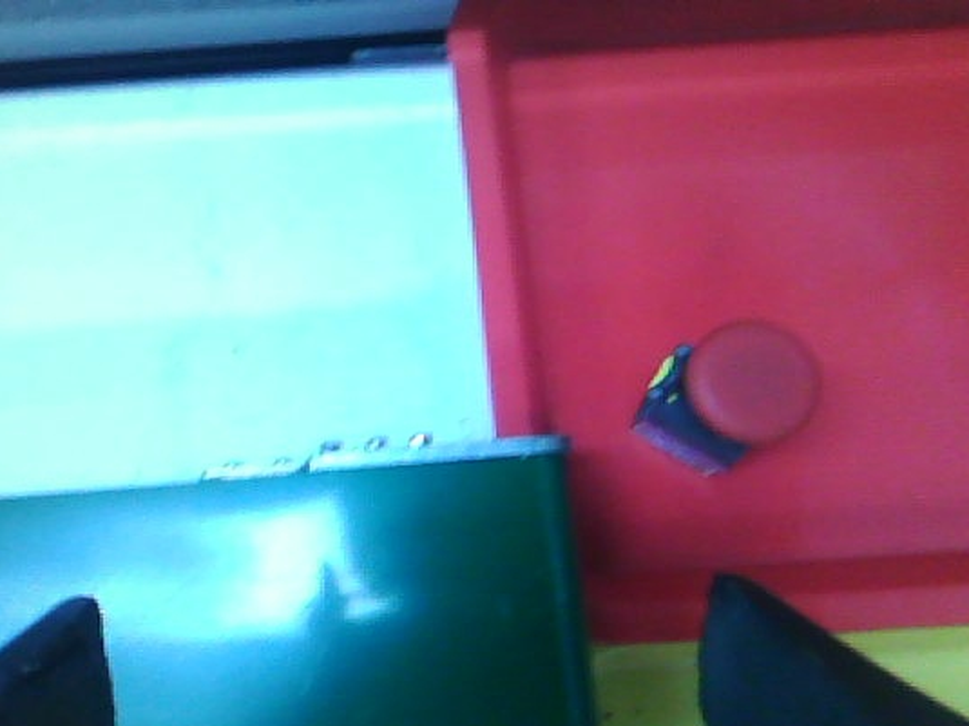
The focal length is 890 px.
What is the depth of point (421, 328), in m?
0.348
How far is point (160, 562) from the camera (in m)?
0.260
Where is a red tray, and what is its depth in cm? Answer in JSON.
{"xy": [687, 171], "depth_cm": 35.8}
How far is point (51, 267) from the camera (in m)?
0.353
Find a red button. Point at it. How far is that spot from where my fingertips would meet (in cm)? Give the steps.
Where the fingertips would meet: pixel (420, 658), depth ≈ 11.7 cm
Red button: pixel (752, 375), depth ≈ 26.1 cm
Forward = object depth - fingertip depth = 26.1 - 11.7 = 14.4 cm
Right of the fingertips ≈ 10.0 cm
Down from the fingertips ≈ -4.3 cm
Distance = √(forward² + right² + down²) = √(14.4² + 10.0² + (-4.3)²) = 18.1 cm
